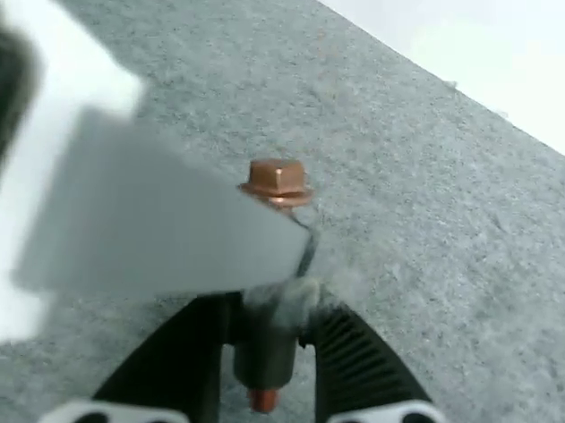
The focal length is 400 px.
### I want to know how far the sleeve seen at [266, 351] is from the camera. [inches] Round it. Use a full sentence.
The distance between the lens and the sleeve seen at [266, 351] is 5 in.

### Distance, the sleeve seen at [266, 351] to the bolt seen at [277, 181]? [inches] Round it. Use a full sentence.
A string stretched from the sleeve seen at [266, 351] to the bolt seen at [277, 181] would measure 2 in.

### Can you tell how far pixel [335, 331] is from the camera? [inches] Round it. Use a full sentence.
From the viewpoint of this photo, pixel [335, 331] is 4 in away.

### Depth to the bolt seen at [277, 181], please. [inches] Round it. Use a full sentence.
Measured from the camera, the bolt seen at [277, 181] is 5 in away.

### Pixel [388, 14] nearer to the lens than pixel [300, 358]?
nope

### In this picture, how far from the camera is pixel [413, 370]? [inches] Round it. Use a full sentence.
In camera coordinates, pixel [413, 370] has a depth of 8 in.

### Is it the case that pixel [344, 389] is closer to the camera than pixel [508, 88]?
yep

### If you measured straight from pixel [508, 88] to pixel [410, 139] with a ruler, what would you get? [inches] Round it. Use a full sentence.
distance from pixel [508, 88] to pixel [410, 139] is roughly 6 in

